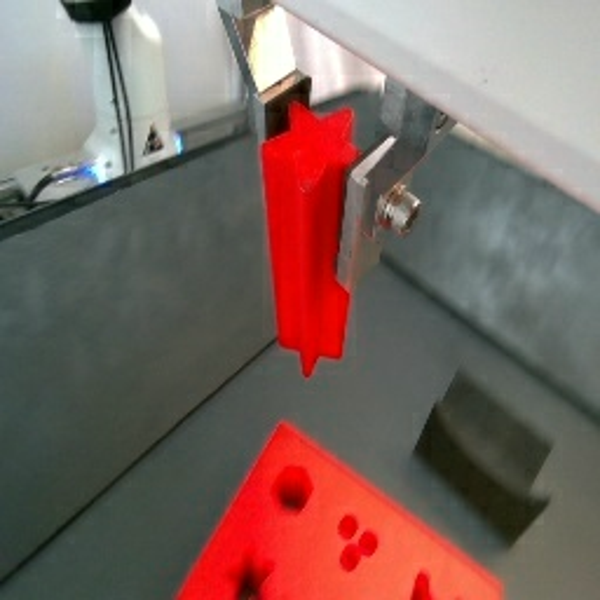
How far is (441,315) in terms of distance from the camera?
595mm

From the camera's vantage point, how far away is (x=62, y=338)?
36.2 cm

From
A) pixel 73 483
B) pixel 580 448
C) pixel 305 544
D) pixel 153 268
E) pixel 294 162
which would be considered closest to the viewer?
pixel 294 162

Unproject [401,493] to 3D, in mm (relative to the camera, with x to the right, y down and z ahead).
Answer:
(123, 161, 411)

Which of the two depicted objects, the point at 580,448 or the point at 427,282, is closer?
the point at 580,448

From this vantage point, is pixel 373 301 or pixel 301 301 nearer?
pixel 301 301

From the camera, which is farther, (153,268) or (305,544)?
(153,268)

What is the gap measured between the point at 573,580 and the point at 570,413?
0.187 metres

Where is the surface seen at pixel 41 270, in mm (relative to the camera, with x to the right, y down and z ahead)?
(-247, -23, 356)

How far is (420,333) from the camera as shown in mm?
563

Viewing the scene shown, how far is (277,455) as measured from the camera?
1.203 feet

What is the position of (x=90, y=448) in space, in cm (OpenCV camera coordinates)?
(-20.6, 11.1, 36.9)

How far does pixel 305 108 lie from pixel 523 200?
0.579 metres

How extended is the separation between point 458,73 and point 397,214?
0.040 meters

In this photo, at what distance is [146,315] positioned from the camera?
41.2cm

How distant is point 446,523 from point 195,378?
30.9cm

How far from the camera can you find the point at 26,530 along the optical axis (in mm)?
333

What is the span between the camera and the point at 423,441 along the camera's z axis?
16.75 inches

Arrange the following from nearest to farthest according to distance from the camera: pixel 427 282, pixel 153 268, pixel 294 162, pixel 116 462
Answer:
pixel 294 162 → pixel 116 462 → pixel 153 268 → pixel 427 282

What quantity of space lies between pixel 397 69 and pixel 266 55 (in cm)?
6.0

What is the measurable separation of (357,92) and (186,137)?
44.9 cm

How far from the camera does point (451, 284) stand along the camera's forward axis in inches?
23.64

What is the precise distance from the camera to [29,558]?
33.7 centimetres
